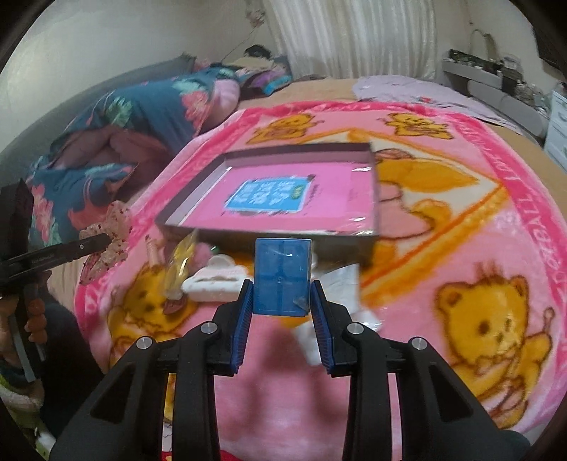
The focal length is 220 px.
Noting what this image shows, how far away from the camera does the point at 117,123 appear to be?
1.368 feet

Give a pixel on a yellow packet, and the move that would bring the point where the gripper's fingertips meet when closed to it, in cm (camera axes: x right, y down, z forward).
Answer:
(180, 269), offset (-10.8, 0.2, 8.3)

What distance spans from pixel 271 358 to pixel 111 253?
181 mm

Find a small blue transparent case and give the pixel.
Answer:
(281, 275)

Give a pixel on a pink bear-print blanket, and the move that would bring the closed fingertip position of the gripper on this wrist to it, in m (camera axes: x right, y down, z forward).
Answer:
(460,248), offset (0.202, -0.019, 0.054)

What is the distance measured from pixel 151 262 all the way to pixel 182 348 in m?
0.237

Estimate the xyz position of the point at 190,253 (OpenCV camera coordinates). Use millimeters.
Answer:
(-100, 23, 223)

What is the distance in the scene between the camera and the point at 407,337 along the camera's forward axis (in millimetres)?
141

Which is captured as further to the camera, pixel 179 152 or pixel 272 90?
pixel 272 90

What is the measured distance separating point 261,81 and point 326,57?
5.006 ft

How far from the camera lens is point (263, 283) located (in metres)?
0.112

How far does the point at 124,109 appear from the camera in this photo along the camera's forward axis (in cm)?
40.4

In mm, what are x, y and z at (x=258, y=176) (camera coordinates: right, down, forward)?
(-41, -103, 385)

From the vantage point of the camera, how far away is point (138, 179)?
58.3cm

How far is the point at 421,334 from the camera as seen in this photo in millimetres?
139

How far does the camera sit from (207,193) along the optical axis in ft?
1.268

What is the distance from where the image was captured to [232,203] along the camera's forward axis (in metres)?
0.331

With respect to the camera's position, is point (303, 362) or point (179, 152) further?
point (179, 152)

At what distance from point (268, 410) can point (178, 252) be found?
0.628 ft

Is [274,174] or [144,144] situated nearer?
[274,174]
